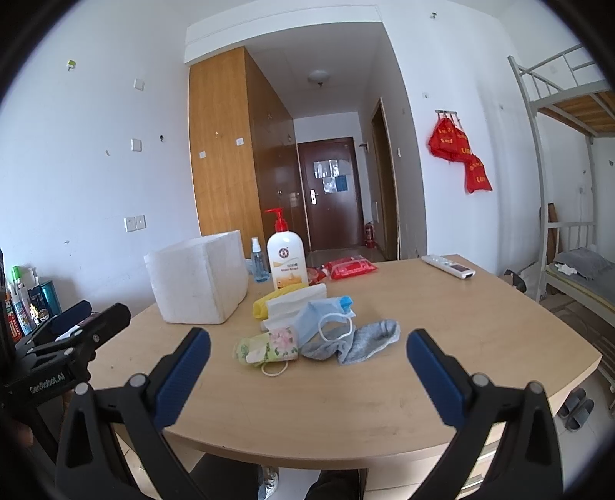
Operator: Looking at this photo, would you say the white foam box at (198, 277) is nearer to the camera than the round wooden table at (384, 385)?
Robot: nope
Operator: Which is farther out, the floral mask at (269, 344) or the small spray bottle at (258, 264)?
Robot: The small spray bottle is the farther one.
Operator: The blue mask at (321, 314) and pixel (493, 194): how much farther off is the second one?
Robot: Approximately 1.047 m.
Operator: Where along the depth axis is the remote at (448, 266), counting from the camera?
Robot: Estimated at 0.506 m.
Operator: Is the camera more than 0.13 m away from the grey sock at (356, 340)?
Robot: yep
